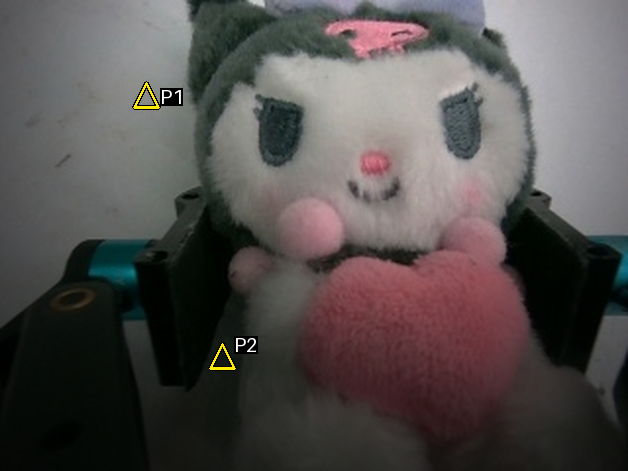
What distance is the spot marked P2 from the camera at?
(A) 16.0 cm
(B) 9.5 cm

B

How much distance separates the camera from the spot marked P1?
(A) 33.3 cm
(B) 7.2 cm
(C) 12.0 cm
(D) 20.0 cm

C

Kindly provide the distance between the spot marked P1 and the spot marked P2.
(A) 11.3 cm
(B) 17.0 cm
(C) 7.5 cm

C

